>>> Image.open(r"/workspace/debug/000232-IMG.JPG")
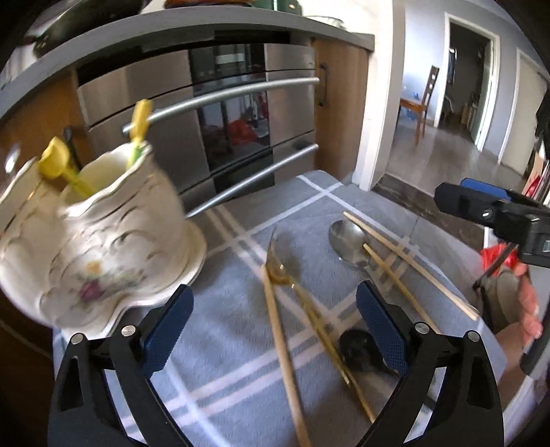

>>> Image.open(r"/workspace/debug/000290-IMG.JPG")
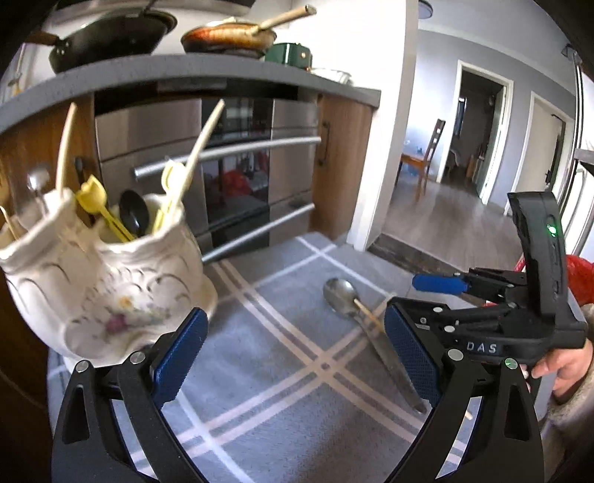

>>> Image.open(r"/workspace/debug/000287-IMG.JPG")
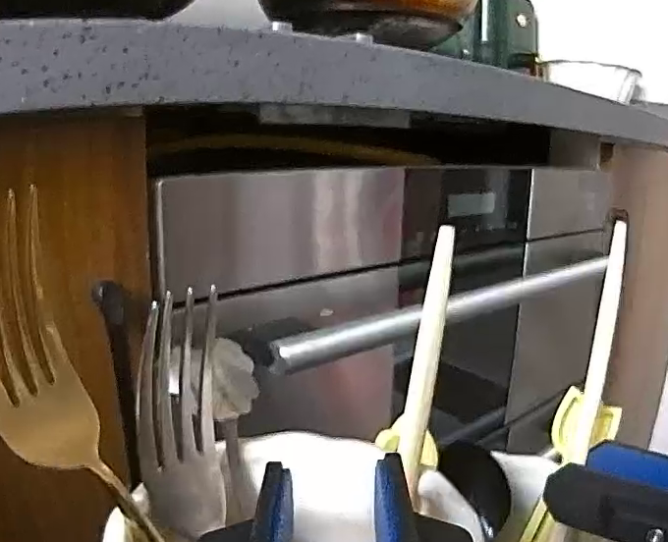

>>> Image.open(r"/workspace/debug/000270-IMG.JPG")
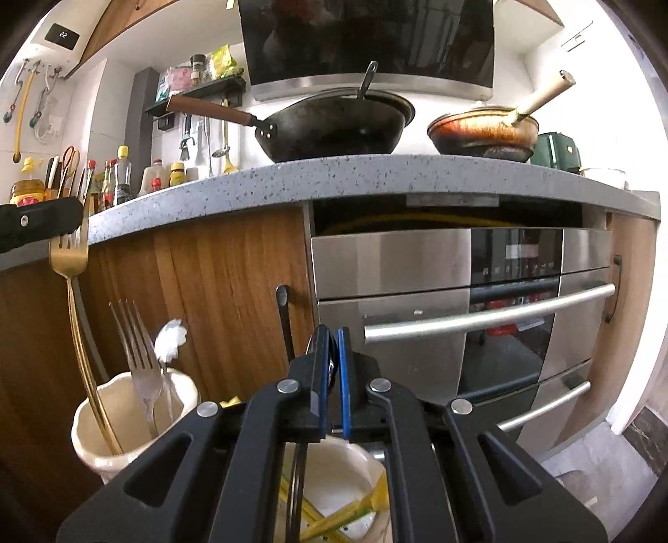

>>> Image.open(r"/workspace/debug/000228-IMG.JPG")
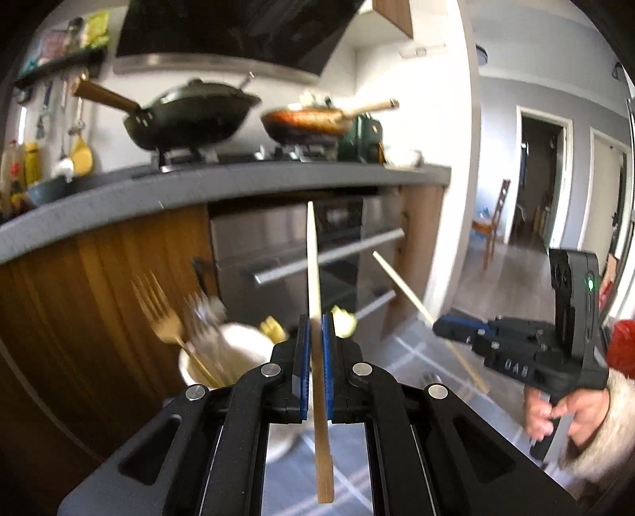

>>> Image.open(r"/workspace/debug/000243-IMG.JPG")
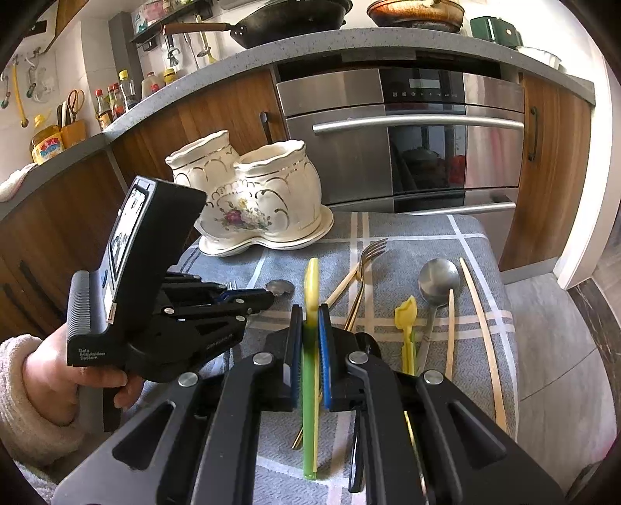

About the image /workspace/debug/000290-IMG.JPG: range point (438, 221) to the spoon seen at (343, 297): 191.5 cm
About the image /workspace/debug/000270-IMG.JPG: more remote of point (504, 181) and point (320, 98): Point (320, 98)
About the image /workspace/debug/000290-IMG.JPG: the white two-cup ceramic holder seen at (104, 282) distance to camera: 11.0 cm
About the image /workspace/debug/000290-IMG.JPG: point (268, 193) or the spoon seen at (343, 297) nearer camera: The spoon seen at (343, 297)
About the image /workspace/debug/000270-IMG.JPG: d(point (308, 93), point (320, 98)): 48.5 cm
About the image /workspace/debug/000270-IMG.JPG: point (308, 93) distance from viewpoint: 74.2 cm
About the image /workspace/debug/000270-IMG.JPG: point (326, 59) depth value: 62.4 cm
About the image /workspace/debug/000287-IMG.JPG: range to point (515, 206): 57.5 cm
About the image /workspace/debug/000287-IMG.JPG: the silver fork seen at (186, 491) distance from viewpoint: 14.1 cm
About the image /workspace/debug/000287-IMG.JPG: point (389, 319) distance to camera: 41.8 cm
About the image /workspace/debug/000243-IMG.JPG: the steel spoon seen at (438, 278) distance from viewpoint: 19.0 cm
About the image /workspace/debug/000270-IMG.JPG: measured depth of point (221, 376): 33.7 cm
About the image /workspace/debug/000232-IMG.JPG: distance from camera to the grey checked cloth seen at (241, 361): 13.1 cm
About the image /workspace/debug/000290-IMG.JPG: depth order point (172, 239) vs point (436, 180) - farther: Point (436, 180)
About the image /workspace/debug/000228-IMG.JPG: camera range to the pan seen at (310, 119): 63.0 cm
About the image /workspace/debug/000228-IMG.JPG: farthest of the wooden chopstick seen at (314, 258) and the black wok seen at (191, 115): The black wok
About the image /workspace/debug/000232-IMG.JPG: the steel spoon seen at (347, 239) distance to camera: 19.0 cm
